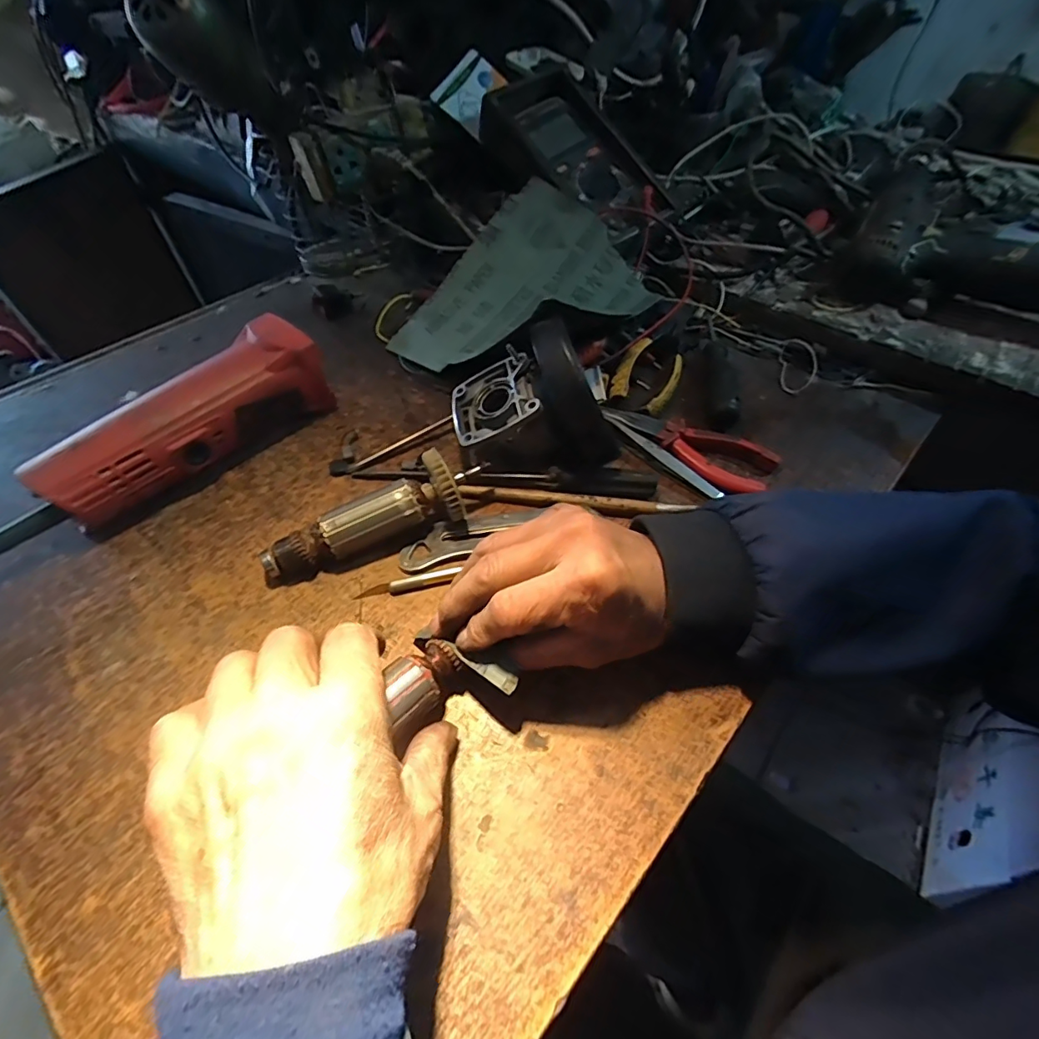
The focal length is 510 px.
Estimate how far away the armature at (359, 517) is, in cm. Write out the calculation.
Opposite edges: (261, 552), (485, 468)
True size across the view ≈ 15.3 cm
Apparent size = √((485 − 261)² + (552 − 468)²) = 239 px
Distance = focal length × true size ÷ apparent size = 510 × 15.3 ÷ 239 = 32.6 cm
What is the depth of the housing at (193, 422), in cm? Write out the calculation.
Opposite edges: (33, 495), (320, 351)
True size across the view ≈ 23.6 cm
Apparent size = √((320 − 33)² + (495 − 351)²) = 321 px
Distance = focal length × true size ÷ apparent size = 510 × 23.6 ÷ 321 = 37.5 cm
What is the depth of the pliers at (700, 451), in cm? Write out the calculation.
Opposite edges: (605, 418), (780, 459)
True size across the view ≈ 14.3 cm
Apparent size = √((780 − 605)² + (459 − 418)²) = 180 px
Distance = focal length × true size ÷ apparent size = 510 × 14.3 ÷ 180 = 40.5 cm
